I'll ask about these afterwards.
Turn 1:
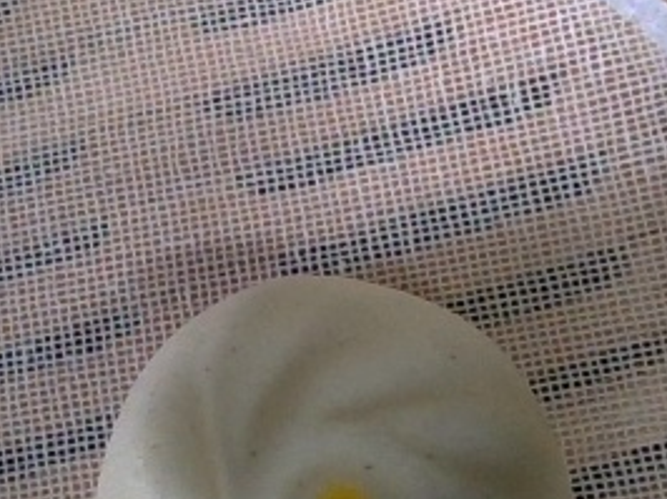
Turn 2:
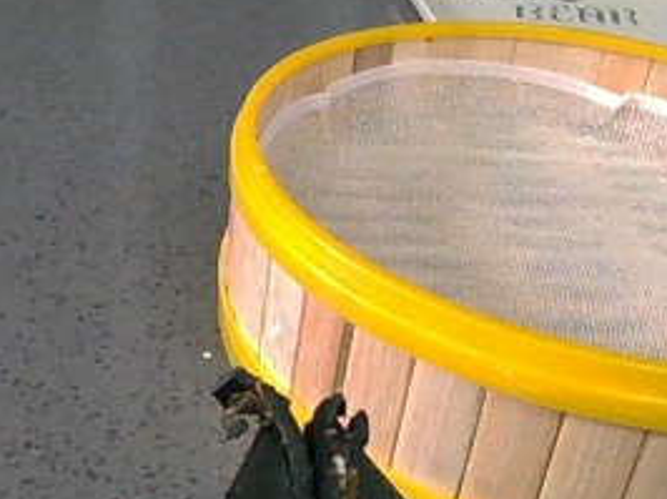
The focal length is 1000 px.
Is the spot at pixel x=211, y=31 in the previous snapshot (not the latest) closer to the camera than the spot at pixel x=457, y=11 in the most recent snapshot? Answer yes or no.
yes

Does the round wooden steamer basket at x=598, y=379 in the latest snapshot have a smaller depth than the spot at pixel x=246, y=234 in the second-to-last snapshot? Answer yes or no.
no

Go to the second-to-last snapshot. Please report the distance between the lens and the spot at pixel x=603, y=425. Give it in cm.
14.4cm

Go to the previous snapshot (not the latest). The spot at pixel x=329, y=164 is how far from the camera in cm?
15.0cm

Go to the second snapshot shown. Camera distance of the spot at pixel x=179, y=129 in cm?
44.8cm

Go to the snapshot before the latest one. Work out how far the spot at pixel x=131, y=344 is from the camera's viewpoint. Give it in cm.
14.2cm

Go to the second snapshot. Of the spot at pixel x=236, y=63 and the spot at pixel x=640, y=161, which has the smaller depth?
the spot at pixel x=640, y=161

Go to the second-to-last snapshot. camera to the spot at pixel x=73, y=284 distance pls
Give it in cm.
14.4cm

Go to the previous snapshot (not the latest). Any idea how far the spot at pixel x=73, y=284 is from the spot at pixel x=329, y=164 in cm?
4.2cm

